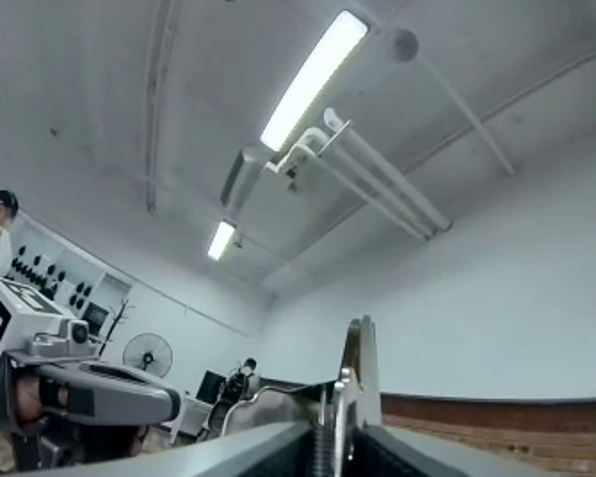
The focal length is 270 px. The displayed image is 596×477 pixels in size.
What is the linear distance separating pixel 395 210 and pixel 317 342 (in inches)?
65.33

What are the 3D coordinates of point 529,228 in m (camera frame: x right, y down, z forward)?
(1.388, -0.124, 1.302)

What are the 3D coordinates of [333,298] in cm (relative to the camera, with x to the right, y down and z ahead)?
(41.3, 69.5, 307.6)

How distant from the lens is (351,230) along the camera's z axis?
3.010 m

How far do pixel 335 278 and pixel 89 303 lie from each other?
391.7 cm

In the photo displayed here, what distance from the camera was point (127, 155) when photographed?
387.7cm

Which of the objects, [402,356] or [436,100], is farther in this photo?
[436,100]

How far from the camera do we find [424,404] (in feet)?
4.467

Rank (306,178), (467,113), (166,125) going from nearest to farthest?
(467,113)
(306,178)
(166,125)

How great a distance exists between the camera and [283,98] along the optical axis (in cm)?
182.7

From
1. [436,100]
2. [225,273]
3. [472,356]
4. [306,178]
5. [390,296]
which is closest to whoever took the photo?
[472,356]

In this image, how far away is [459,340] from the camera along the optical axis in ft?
4.309

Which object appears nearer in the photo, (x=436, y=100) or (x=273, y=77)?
(x=436, y=100)

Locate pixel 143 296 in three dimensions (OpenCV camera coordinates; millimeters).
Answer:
(-2652, 884, 4270)

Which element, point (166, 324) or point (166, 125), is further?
point (166, 324)

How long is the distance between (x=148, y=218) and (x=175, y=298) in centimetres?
157.4

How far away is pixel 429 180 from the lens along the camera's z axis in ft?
6.996

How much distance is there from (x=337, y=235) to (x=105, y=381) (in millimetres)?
3098

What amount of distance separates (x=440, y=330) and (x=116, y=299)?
15.522 ft

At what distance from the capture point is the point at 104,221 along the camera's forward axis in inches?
173.90

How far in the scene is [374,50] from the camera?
1716 mm

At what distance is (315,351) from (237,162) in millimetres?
2062

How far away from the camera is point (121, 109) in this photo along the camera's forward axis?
316.2cm
